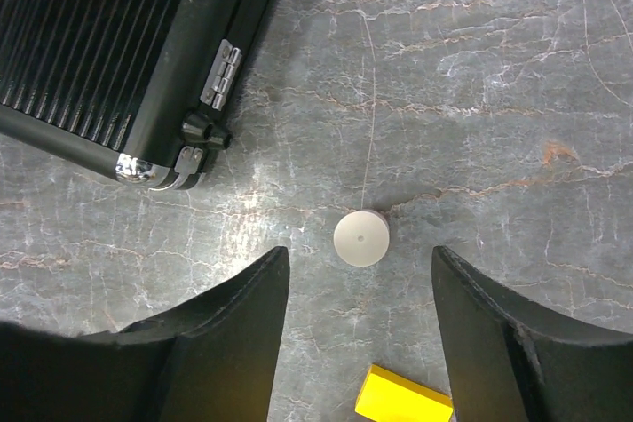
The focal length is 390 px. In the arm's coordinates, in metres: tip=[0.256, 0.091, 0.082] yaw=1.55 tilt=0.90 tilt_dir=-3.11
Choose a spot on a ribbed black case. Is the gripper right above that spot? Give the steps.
Ribbed black case: at (119, 67)
Going straight down, the gripper lands at: (364, 248)
Gap right in the picture ≈ -0.104 m
Gap up in the picture ≈ 0.077 m
Picture right, in the arm's axes = (cos(yaw), sin(yaw)) = (cos(1.55), sin(1.55)) = (0.021, 1.000)
Picture up, in the arm's axes = (-sin(yaw), cos(yaw)) = (-1.000, 0.021)
Move = gap right × picture right + gap up × picture up = -0.104 × (0.021, 1.000) + 0.077 × (-1.000, 0.021) = (-0.079, -0.102) m
Goal = tip + move = (0.256, 0.091) + (-0.079, -0.102) = (0.177, -0.011) m
Distance to move = √((-0.079)² + (-0.102)²) = 0.129 m
Lined up (within 0.02 m)? 0.129 ≥ 0.02, so no
